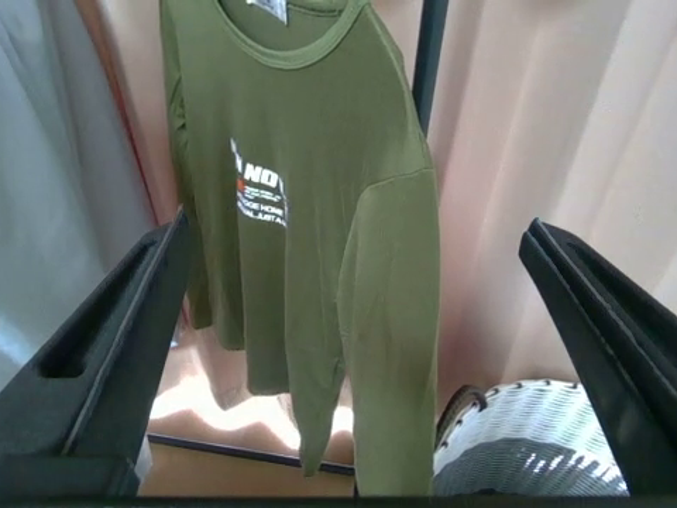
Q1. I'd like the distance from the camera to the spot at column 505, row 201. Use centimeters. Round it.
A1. 69

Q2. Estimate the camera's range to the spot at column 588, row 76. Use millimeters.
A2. 565

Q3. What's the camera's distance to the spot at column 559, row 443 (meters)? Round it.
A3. 0.76

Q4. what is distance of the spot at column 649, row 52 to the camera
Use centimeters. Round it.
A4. 54

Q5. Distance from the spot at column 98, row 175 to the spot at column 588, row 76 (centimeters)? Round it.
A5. 65

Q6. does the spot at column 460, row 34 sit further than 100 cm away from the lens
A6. no

